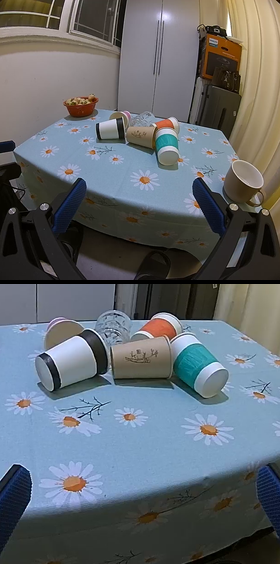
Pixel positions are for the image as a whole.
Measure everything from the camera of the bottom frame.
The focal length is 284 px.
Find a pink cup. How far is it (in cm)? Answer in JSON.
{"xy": [62, 328], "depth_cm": 44.0}
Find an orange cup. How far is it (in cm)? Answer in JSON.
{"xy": [161, 326], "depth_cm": 51.0}
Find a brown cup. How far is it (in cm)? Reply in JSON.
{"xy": [141, 357], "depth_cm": 41.5}
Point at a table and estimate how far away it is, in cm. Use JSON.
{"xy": [35, 444], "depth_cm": 29.6}
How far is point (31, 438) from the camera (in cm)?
30.3
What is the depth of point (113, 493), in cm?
25.5
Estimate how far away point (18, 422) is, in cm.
32.3
